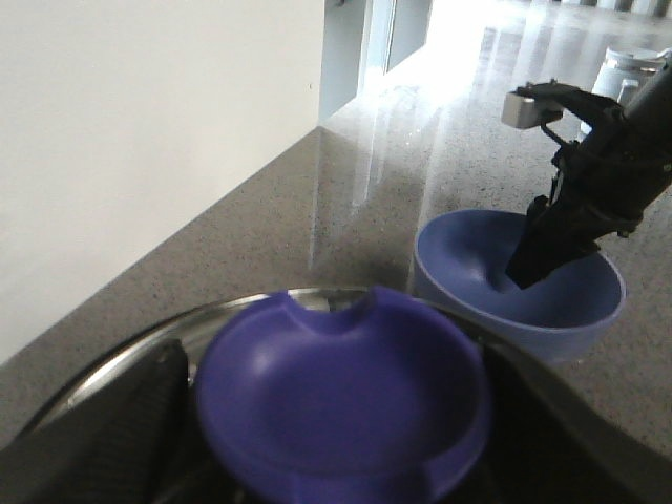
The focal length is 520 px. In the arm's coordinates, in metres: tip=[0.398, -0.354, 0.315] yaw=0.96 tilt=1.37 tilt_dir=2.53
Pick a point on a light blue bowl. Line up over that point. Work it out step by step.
Light blue bowl: at (474, 261)
Going straight down, the gripper lands at: (334, 378)
Gap right in the image ≈ 0.129 m
Gap up in the image ≈ 0.290 m
Image right, in the arm's axes = (cos(yaw), sin(yaw)) = (cos(0.96), sin(0.96)) = (0.574, 0.819)
Image up, in the arm's axes = (-sin(yaw), cos(yaw)) = (-0.819, 0.574)
Move = gap right · image right + gap up · image up = 0.129 · (0.574, 0.819) + 0.290 · (-0.819, 0.574) = (-0.163, 0.272) m
Target = tip + move = (0.398, -0.354) + (-0.163, 0.272) = (0.235, -0.082) m
Distance to move = √((-0.163)² + 0.272²) = 0.317 m
Already lined up (within 0.02 m)? 0.317 ≥ 0.02, so no
